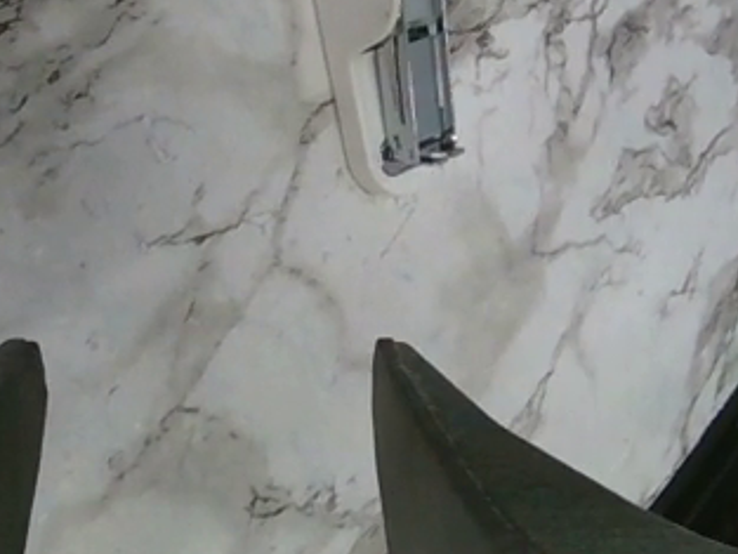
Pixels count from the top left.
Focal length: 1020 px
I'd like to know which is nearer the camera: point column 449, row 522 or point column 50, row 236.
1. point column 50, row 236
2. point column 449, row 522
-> 2. point column 449, row 522
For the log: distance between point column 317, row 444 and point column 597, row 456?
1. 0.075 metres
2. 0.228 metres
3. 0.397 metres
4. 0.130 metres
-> 4. 0.130 metres
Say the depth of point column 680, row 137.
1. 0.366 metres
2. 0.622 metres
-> 1. 0.366 metres
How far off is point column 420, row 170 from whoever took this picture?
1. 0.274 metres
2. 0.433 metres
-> 1. 0.274 metres
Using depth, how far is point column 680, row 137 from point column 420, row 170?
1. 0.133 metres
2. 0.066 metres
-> 1. 0.133 metres
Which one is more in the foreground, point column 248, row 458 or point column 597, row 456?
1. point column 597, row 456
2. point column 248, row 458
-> 2. point column 248, row 458
